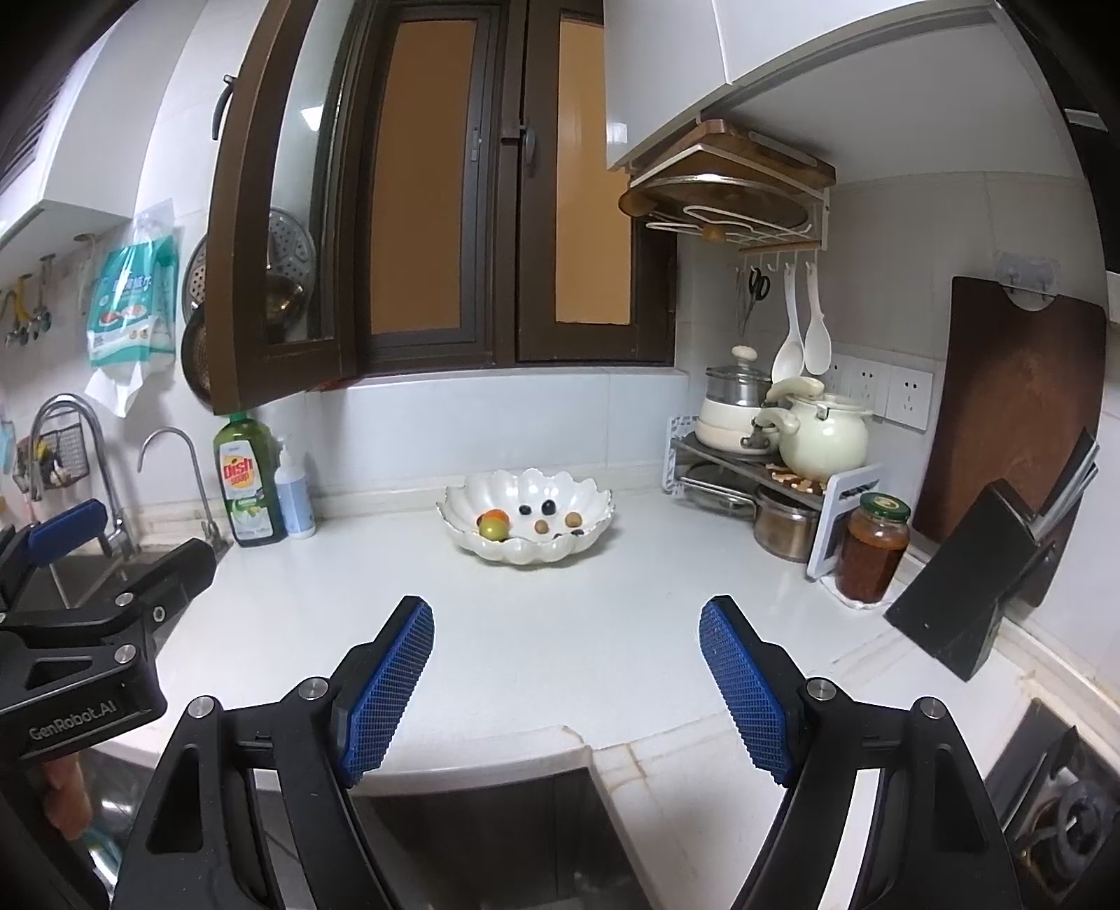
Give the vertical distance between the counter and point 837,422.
It's 23.4 centimetres up.
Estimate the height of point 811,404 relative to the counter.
Its height is 25.3 centimetres.
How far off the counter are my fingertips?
The drop is 26.0 centimetres.
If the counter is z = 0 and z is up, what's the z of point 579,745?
Its height is 0.0 centimetres.
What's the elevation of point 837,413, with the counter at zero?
Its height is 24.7 centimetres.
